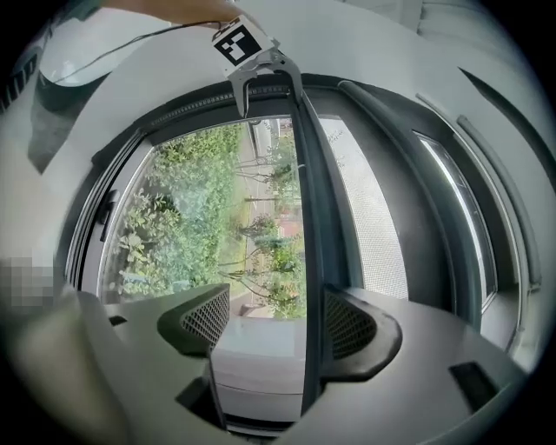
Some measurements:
Which of these is closer to the viewer: point (325, 209) or point (202, 144)? Use a full sentence. -> Checking point (325, 209) against point (202, 144), the one with less depth is point (325, 209).
Is point (331, 192) in front of point (170, 162), as seen from the camera? -> yep
Depth-wise, which is further back, point (270, 104) or point (173, 198)? Use a full sentence. -> Of the two, point (270, 104) and point (173, 198), the farther is point (173, 198).
In this picture, how far from the camera is point (175, 127)? [cm] Use a full sentence. -> Relative to the camera, point (175, 127) sits at a depth of 34.1 cm.
how far point (270, 104) from point (331, 192)
[cm] Use a full sentence. -> Going straight from point (270, 104) to point (331, 192) covers 38.6 cm.
If I drew a straight line from point (175, 127) to point (202, 144), how long would it be? [cm] Use a full sentence. -> The straight-line distance between point (175, 127) and point (202, 144) is 68.4 cm.
